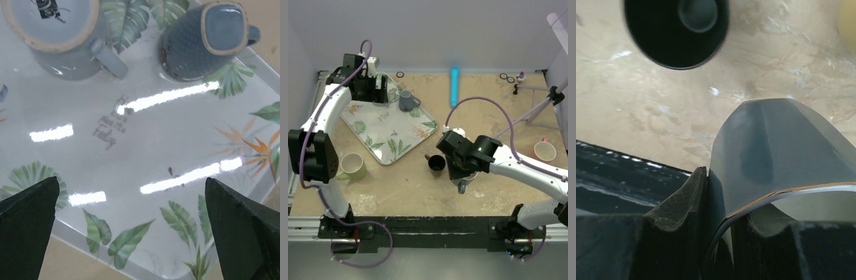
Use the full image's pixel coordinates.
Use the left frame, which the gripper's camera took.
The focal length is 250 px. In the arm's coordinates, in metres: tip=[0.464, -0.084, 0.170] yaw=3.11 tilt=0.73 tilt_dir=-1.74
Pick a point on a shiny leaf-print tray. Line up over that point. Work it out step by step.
Shiny leaf-print tray: at (168, 140)
Spot straight below the gripper: (121, 148)
Gap right in the picture ≈ 0.056 m
Gap up in the picture ≈ 0.008 m
Picture right, in the arm's axes = (cos(yaw), sin(yaw)) = (cos(3.11), sin(3.11)) = (-1.000, 0.032)
Picture up, in the arm's axes = (-sin(yaw), cos(yaw)) = (-0.032, -1.000)
Move = gap right · picture right + gap up · picture up = 0.056 · (-1.000, 0.032) + 0.008 · (-0.032, -1.000) = (-0.056, -0.006) m
Goal = tip + move = (0.464, -0.084) + (-0.056, -0.006) = (0.408, -0.090) m
Distance to move = √((-0.056)² + (-0.006)²) = 0.056 m
Lined up to begin with (within 0.02 m)? 0.056 ≥ 0.02, so no
